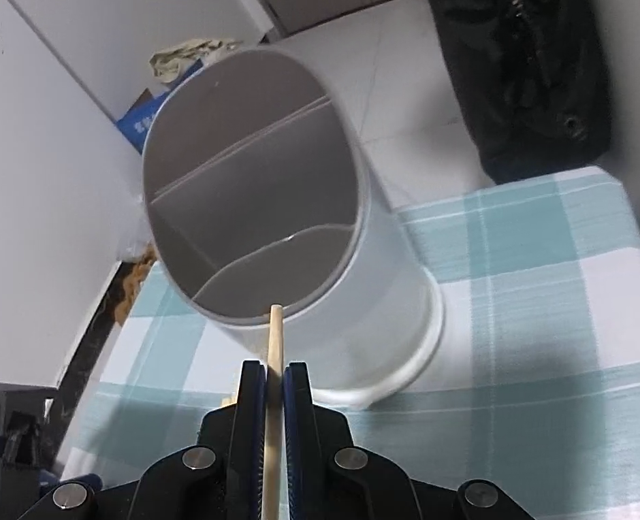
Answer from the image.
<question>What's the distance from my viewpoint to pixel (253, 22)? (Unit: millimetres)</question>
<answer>2235 mm.</answer>
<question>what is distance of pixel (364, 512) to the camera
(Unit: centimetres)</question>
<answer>6.4 cm.</answer>
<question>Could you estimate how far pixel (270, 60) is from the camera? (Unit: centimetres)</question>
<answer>18.8 cm.</answer>
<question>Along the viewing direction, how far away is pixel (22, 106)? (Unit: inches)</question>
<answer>37.5 in.</answer>
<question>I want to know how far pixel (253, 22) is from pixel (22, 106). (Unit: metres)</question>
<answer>1.689 m.</answer>
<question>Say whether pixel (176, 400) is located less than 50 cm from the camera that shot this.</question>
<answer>Yes.</answer>
